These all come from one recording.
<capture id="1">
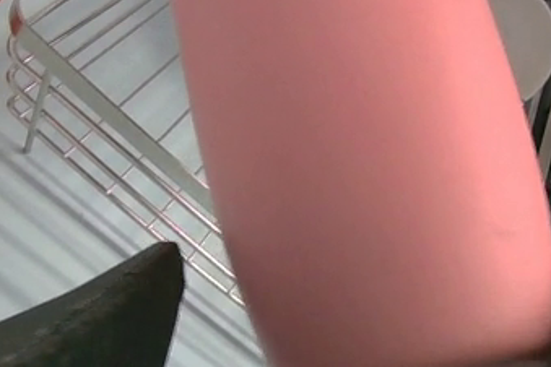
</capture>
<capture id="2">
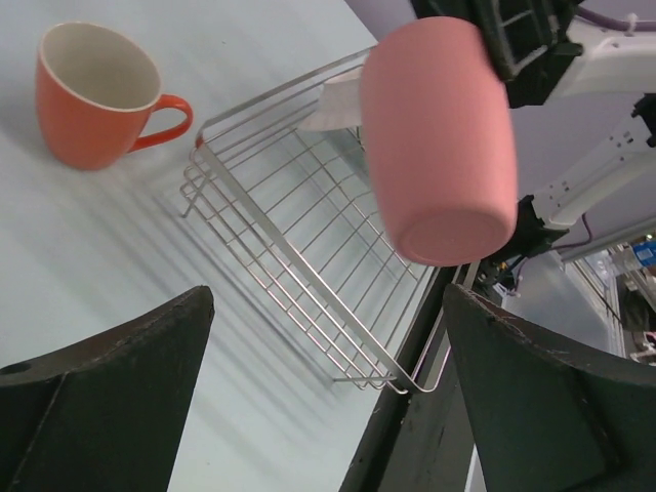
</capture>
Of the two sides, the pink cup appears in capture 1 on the right.
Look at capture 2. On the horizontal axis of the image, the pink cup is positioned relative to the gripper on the right.
